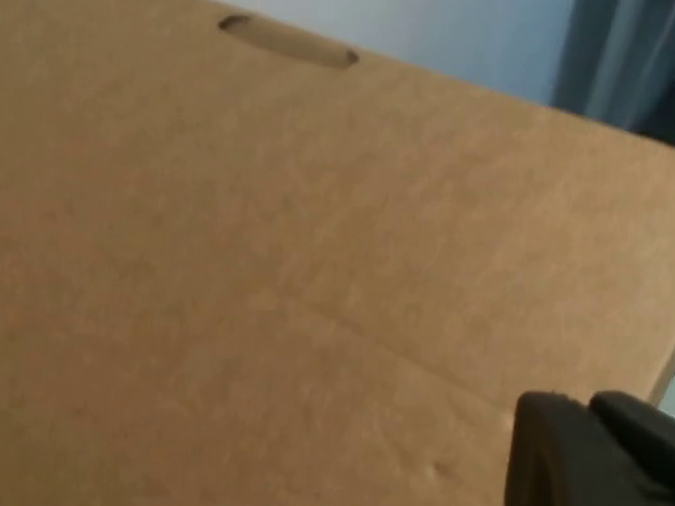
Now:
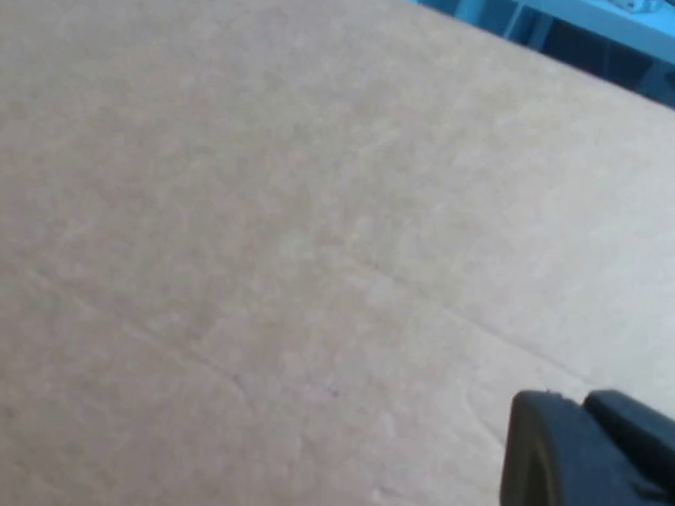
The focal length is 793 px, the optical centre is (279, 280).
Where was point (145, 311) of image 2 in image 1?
[133, 356]
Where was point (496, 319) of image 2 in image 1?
[421, 353]
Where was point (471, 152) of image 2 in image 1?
[439, 206]
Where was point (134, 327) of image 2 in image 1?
[121, 368]
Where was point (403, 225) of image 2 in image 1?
[359, 275]
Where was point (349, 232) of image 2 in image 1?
[310, 284]
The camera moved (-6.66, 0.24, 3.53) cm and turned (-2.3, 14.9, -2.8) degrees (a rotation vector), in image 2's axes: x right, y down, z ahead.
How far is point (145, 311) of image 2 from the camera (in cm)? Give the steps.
In image 1: (133, 356)
Lens distortion: small
With the camera's turn undone = (133, 356) rotated by (2.3, -14.9, 2.8) degrees = (-99, 316)
Parallax in x = -99 − 145 = -244 px
Pixels from centre = -99 − 279 = -378 px
Depth = (focal length × move right − pixels from centre × move ahead) ÷ parallax = (793 × (-6.66) − (-378) × 3.53) ÷ (-244) = (-5281.38 − (-1334.34)) ÷ (-244) = -3947.04 ÷ (-244) = 16.2 cm
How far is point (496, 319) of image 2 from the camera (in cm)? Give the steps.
In image 1: (421, 353)
Lens distortion: small
With the camera's turn undone = (421, 353) rotated by (2.3, -14.9, 2.8) degrees = (210, 322)
Parallax in x = 210 − 496 = -286 px
Pixels from centre = 210 − 279 = -69 px
Depth = (focal length × move right − pixels from centre × move ahead) ÷ parallax = (793 × (-6.66) − (-69) × 3.53) ÷ (-286) = (-5281.38 − (-243.57)) ÷ (-286) = -5037.81 ÷ (-286) = 17.6 cm
